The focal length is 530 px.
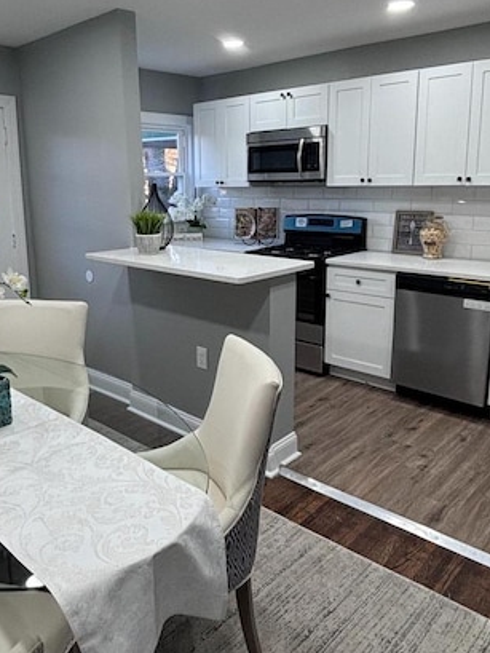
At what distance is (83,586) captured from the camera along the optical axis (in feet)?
3.50

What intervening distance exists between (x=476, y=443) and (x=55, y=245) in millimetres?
3162

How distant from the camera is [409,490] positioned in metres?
2.80

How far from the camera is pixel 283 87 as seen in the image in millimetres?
4648

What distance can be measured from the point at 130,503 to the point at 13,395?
88cm

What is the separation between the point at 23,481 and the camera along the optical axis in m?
1.39

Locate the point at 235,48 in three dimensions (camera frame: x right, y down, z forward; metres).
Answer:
(-0.09, -2.24, 4.10)

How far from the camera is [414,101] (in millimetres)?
3697

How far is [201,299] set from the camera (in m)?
3.01

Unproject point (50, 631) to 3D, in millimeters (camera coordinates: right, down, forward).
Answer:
(-449, 683, 1244)

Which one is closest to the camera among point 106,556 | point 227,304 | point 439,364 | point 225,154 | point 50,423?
point 106,556

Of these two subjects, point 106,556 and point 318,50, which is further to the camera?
point 318,50

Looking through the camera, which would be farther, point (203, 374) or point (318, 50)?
point (318, 50)

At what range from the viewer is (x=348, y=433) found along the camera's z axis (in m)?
3.37

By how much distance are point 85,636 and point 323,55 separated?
446 cm

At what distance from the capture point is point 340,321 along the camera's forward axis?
407cm

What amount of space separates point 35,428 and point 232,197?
3994 mm

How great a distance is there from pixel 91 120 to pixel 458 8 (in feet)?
7.84

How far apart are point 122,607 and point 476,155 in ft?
11.3

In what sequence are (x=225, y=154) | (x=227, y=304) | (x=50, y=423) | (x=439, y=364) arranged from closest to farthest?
(x=50, y=423), (x=227, y=304), (x=439, y=364), (x=225, y=154)

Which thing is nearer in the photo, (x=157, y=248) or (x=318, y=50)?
(x=157, y=248)

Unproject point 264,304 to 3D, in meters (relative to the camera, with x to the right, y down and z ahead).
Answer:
(0.08, -0.13, 2.72)

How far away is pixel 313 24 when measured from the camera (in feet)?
11.5
